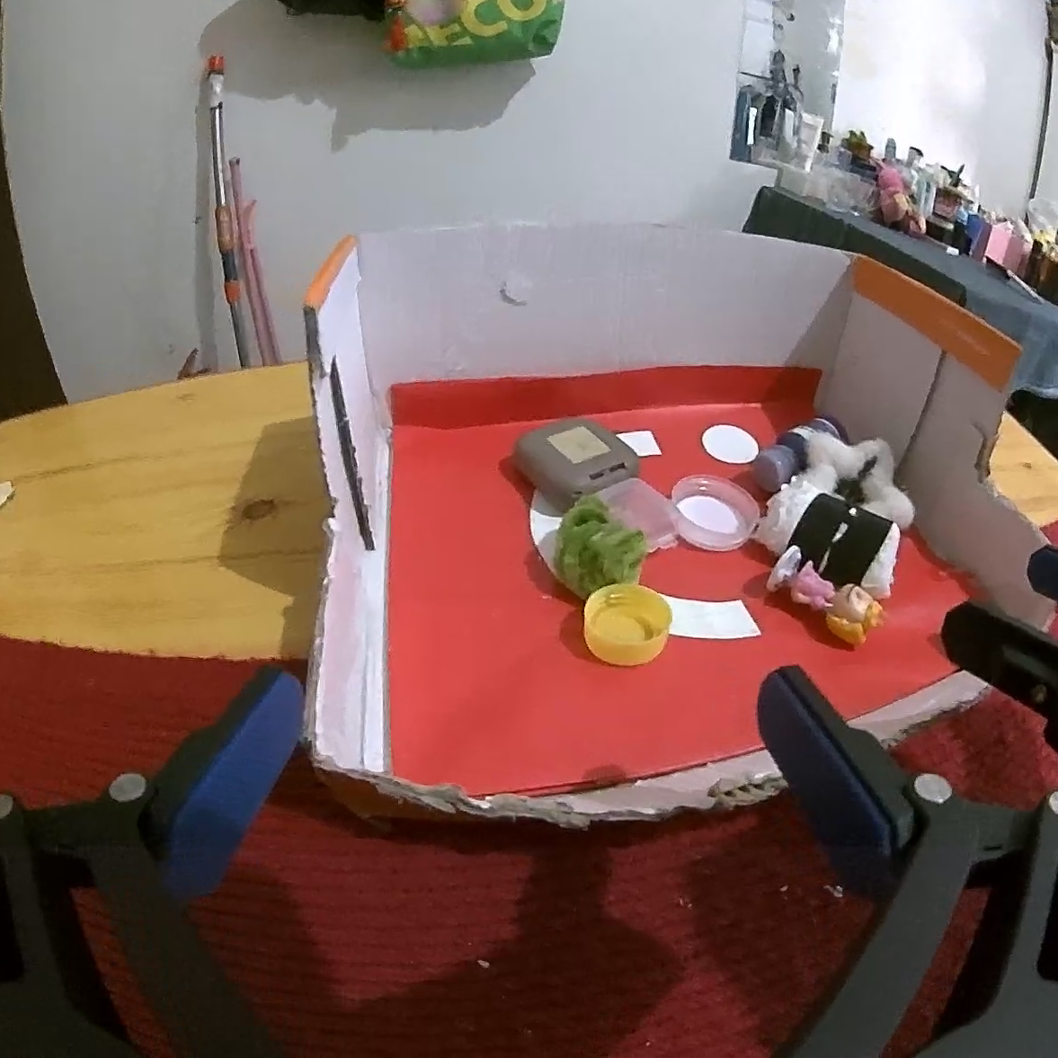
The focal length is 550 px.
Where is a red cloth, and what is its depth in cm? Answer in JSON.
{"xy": [695, 934], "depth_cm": 11.6}
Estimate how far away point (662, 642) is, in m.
0.181
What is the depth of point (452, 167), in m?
0.995
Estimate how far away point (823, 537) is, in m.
0.202
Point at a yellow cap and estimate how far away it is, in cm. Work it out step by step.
Location: (625, 617)
Endpoints: (583, 625), (670, 625)
Apparent span = 670 - 583 = 87 px
True span ≈ 3.1 cm
Depth = focal length · true span / apparent span = 550 · 3.1 / 87 = 19.6 cm
